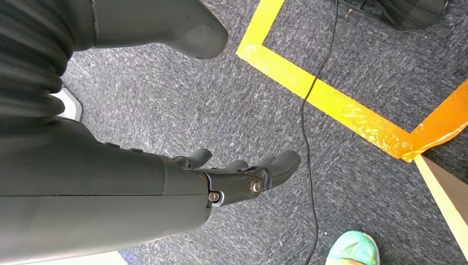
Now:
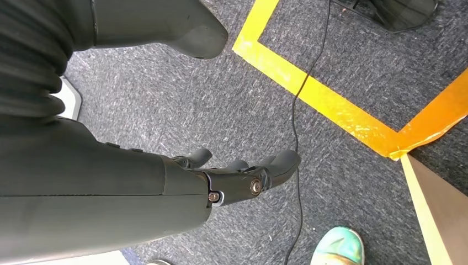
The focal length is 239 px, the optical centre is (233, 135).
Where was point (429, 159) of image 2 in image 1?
[444, 159]
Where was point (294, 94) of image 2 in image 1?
[302, 97]
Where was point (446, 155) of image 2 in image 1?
[461, 155]
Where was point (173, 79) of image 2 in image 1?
[176, 85]
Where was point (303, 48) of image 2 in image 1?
[309, 50]
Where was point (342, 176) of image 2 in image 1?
[354, 179]
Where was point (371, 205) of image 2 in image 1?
[384, 208]
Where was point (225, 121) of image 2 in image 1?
[231, 126]
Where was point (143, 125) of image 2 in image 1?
[146, 132]
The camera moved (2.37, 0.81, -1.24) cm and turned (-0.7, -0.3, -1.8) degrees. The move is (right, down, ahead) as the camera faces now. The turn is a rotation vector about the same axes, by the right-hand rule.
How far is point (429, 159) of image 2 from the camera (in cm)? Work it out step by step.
Same point in image 1: (444, 159)
Lens distortion: small
Without the rotation = (444, 159) rotated by (0.7, 0.3, 1.8) degrees = (445, 163)
Shift in x = 445 - 429 = 16 px
Pixels from centre = 445 - 233 = 212 px
Depth = (focal length * move right - pixels from centre * move ahead) / shift = (239 * 2.37 - 212 * (-1.24)) / 16 = (566.43 - (-262.88)) / 16 = 829.31 / 16 = 51.8 cm
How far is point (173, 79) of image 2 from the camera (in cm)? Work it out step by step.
Same point in image 1: (176, 85)
Lens distortion: small
Without the rotation = (176, 85) rotated by (0.7, 0.3, 1.8) degrees = (179, 80)
Shift in x = 179 - 173 = 6 px, too small to triangulate
Estimated depth ~ 89.2 cm
